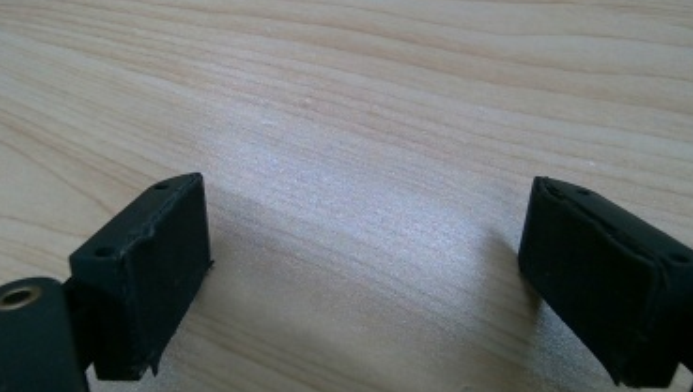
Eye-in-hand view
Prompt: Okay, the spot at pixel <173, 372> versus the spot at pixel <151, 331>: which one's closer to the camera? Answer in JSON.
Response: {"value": "spot at pixel <151, 331>"}

